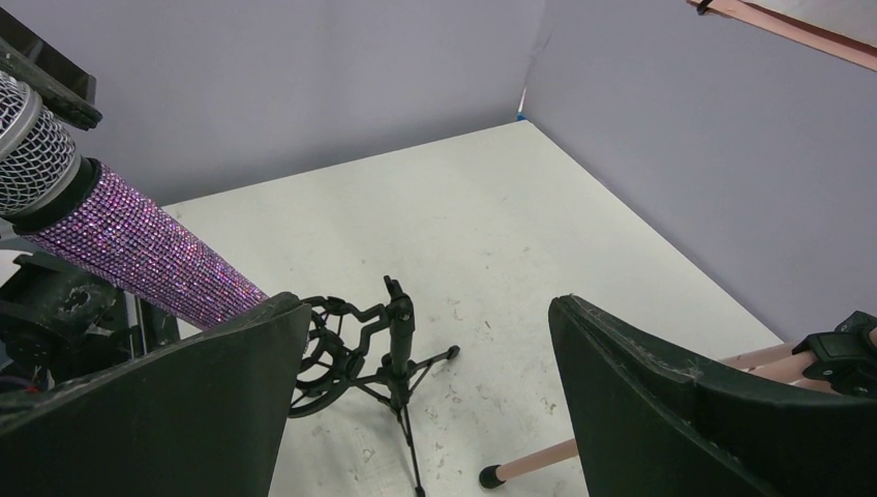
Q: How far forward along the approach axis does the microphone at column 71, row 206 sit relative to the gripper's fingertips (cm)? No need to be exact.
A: around 4 centimeters
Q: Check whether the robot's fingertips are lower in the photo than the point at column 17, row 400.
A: no
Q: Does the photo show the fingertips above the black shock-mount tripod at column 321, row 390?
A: yes
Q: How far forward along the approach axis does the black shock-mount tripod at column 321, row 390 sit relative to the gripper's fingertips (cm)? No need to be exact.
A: around 5 centimeters
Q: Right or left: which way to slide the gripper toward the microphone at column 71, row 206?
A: left
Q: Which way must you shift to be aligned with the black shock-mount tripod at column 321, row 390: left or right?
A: left
